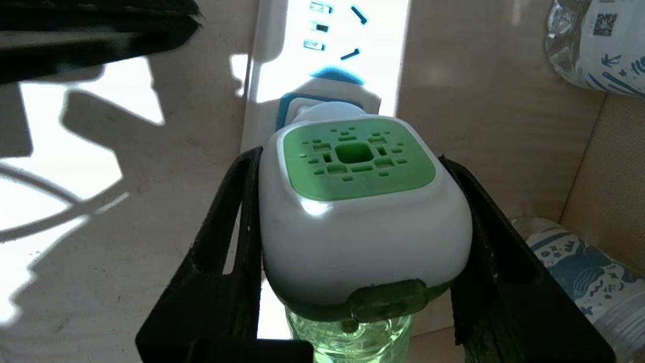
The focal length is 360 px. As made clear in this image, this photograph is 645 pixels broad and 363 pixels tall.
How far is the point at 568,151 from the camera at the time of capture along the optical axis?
24.6 centimetres

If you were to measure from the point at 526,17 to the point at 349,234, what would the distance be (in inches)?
7.29

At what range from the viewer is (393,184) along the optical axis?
0.273ft

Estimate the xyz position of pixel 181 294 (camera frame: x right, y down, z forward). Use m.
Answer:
(-0.027, 0.021, 0.069)

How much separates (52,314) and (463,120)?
239mm

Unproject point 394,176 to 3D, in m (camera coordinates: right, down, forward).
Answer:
(0.017, -0.001, 0.085)

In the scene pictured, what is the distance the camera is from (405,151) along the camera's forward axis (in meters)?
0.093

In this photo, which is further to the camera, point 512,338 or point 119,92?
point 119,92

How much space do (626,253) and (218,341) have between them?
0.280 meters

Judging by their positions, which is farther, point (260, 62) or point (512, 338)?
point (260, 62)

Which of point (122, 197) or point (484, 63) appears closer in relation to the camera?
point (122, 197)

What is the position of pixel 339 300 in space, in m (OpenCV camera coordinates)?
(0.004, 0.026, 0.078)

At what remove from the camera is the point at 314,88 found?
0.555 ft

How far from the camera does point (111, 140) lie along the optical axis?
0.505ft

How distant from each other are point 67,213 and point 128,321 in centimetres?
7.0

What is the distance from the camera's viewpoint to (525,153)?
235mm

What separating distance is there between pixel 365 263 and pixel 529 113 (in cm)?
19.7

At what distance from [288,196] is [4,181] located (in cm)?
14.0

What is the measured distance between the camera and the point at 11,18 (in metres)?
0.088

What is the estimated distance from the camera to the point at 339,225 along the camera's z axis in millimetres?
76

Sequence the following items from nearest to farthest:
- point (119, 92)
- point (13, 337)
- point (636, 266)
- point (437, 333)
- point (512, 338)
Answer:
point (512, 338) → point (119, 92) → point (13, 337) → point (636, 266) → point (437, 333)

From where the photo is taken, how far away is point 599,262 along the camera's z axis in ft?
0.674

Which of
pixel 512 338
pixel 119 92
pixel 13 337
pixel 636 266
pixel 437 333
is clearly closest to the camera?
pixel 512 338
